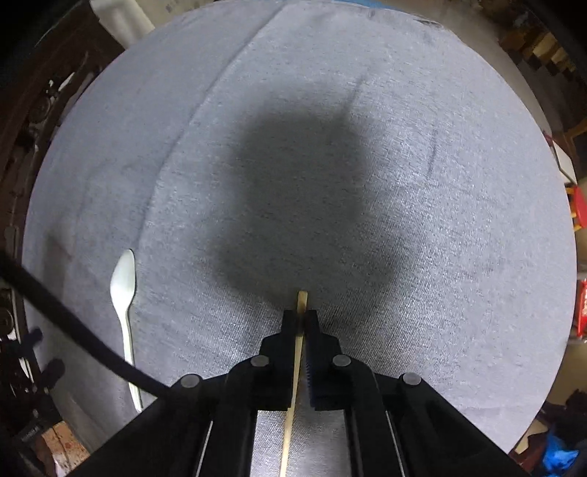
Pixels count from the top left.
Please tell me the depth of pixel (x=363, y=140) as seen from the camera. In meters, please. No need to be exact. The depth is 0.12 m.
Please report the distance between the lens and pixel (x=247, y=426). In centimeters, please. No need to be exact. That's 5 cm.
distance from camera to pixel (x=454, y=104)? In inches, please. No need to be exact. Around 5 in.
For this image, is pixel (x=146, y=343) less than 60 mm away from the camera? no
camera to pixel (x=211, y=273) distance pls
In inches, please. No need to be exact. It's about 5 in away.
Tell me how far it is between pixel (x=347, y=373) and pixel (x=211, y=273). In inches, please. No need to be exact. Around 4 in.
